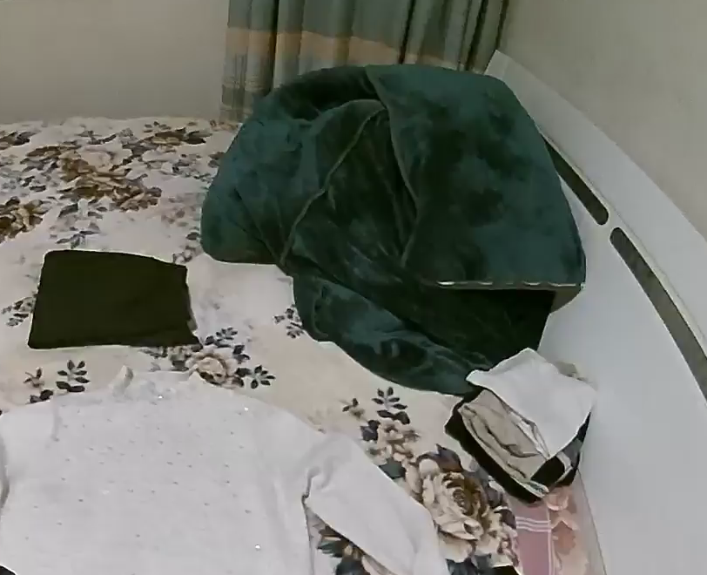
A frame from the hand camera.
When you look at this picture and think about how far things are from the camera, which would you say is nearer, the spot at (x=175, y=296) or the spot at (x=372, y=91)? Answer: the spot at (x=175, y=296)
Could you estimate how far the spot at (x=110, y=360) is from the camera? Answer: 34.9 in
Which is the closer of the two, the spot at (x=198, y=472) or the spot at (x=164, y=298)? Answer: the spot at (x=198, y=472)
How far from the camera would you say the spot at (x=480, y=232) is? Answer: 41.8 in
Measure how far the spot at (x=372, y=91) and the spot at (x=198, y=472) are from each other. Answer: 39.5 in
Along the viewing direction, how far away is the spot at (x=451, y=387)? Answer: 39.3 in
